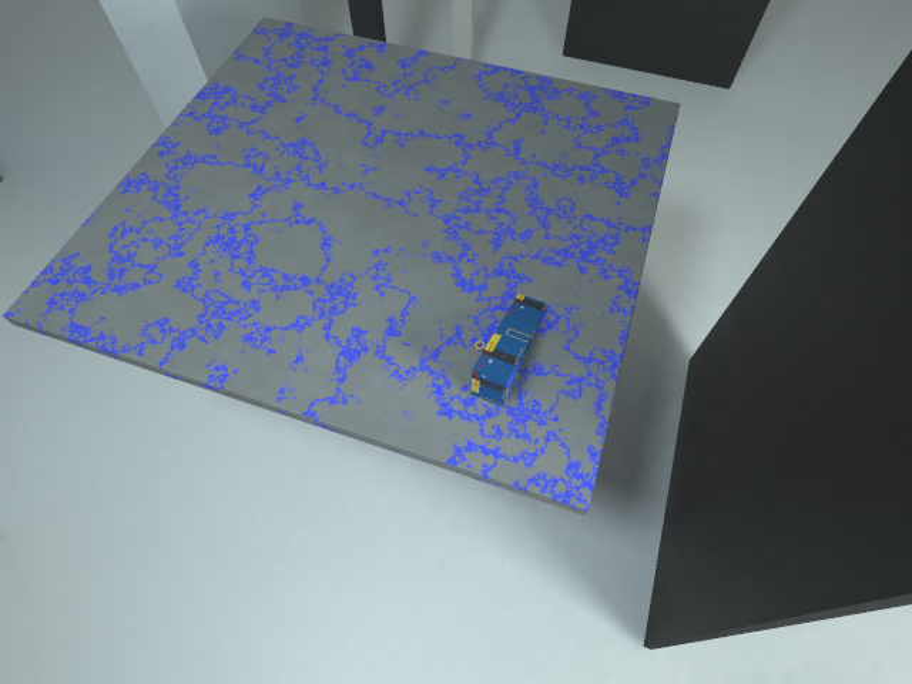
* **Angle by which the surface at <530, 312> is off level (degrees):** 23
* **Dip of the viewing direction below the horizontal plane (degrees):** 60
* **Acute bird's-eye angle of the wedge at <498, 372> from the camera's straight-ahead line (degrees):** 24
